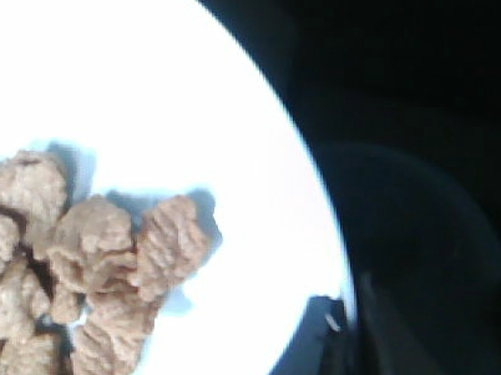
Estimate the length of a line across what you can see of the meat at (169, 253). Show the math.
Actual span ~ 1.7 cm
Opposite edges: (143, 216), (186, 277)
Apparent span = sqrt((186 - 143)**2 + (277 - 216)**2) = 75 px
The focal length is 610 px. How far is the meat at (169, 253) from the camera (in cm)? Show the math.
Depth = focal length * actual span / apparent span = 610 * 1.7 / 75 = 13.8 cm
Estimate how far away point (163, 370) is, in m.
0.144
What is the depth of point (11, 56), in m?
0.150
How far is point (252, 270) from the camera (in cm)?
13.5
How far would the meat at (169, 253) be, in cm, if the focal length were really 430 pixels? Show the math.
Depth = focal length * actual span / apparent span = 430 * 1.7 / 75 = 9.7 cm
